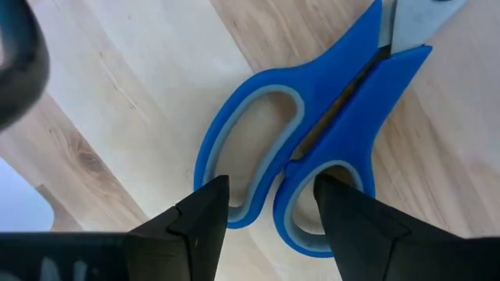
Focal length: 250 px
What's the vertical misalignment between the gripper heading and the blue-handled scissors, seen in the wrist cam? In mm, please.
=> The blue-handled scissors is 63mm up.
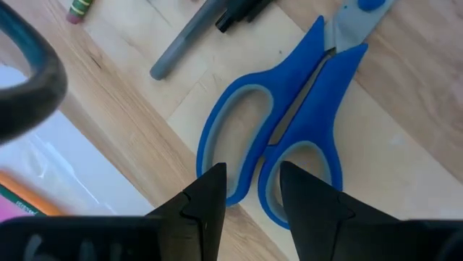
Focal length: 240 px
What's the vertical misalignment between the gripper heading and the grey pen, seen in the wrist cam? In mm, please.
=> The grey pen is 55mm up.
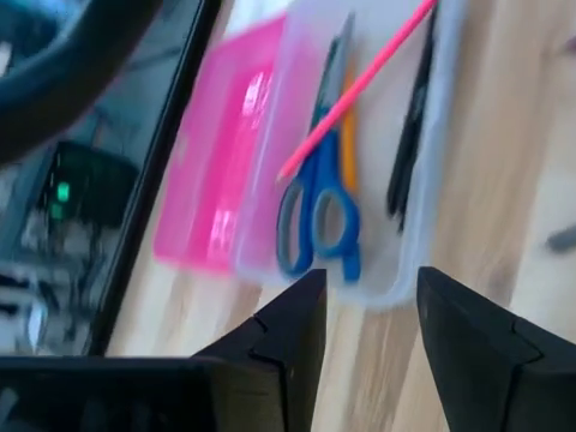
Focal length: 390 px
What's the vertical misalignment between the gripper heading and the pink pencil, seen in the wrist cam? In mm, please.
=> The pink pencil is 72mm up.
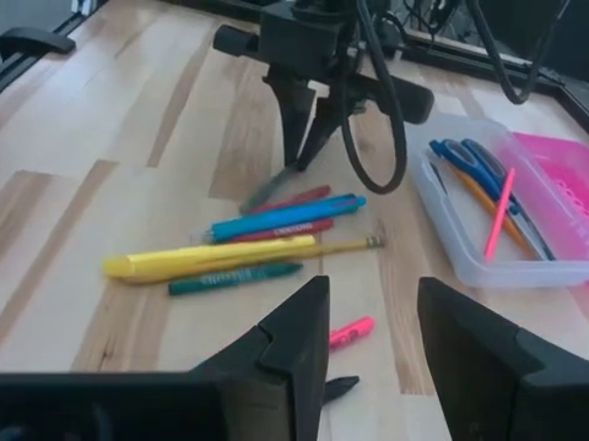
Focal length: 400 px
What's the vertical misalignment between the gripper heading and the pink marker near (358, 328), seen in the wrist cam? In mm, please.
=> The pink marker near (358, 328) is 94mm down.
